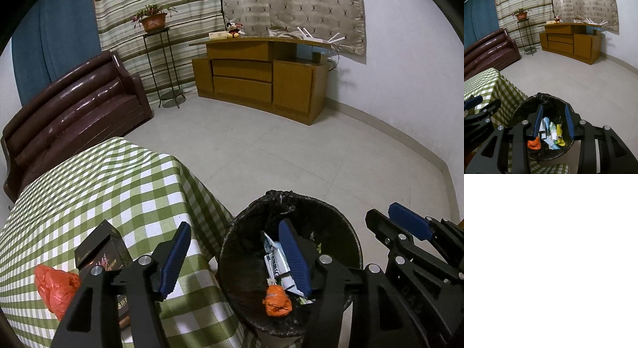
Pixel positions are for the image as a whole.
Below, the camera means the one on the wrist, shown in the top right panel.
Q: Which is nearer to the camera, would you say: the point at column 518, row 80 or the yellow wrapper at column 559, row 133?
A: the yellow wrapper at column 559, row 133
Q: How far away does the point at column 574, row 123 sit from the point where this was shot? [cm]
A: 7.5cm
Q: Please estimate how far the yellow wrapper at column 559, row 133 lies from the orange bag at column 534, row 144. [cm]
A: 9.0cm
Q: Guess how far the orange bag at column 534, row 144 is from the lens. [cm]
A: 21.2cm
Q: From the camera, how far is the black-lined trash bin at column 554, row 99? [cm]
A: 26.2cm
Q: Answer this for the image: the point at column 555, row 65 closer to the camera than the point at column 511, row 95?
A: no
